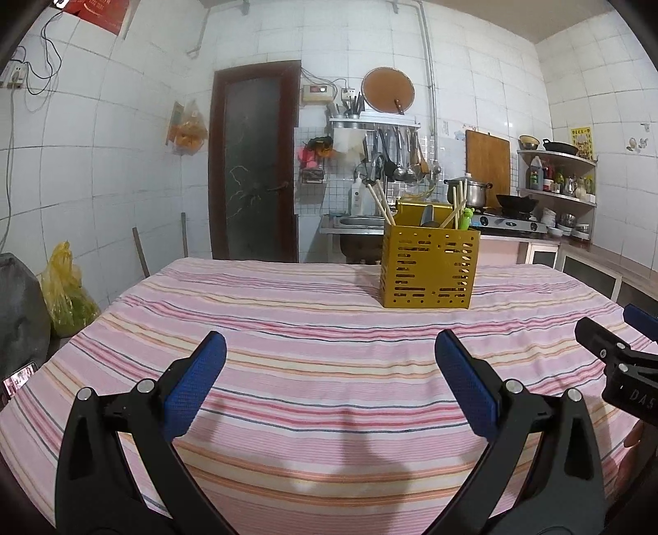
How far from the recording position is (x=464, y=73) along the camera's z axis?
1.353m

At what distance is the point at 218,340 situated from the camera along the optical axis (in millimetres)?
103

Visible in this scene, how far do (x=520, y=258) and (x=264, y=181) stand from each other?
1.731 metres

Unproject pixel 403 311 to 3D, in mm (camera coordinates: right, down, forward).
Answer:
(114, 75, 371)

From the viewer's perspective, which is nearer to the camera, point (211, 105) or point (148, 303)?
point (148, 303)

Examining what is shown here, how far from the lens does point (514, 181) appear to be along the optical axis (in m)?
1.583

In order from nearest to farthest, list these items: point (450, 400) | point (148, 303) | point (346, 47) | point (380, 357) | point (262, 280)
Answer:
1. point (450, 400)
2. point (380, 357)
3. point (148, 303)
4. point (262, 280)
5. point (346, 47)

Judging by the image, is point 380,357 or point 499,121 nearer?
point 380,357

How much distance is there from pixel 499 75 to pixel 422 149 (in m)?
1.150

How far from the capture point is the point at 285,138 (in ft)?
5.084

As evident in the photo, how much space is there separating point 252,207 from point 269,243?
283 mm

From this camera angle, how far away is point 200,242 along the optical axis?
174.9 cm

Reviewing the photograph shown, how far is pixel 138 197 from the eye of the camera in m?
1.152

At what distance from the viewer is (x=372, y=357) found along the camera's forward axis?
26.9cm

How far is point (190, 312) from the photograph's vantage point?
34.0 cm

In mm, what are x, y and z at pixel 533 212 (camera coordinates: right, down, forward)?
(1712, -411, 1592)

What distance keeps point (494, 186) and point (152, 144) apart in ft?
7.886
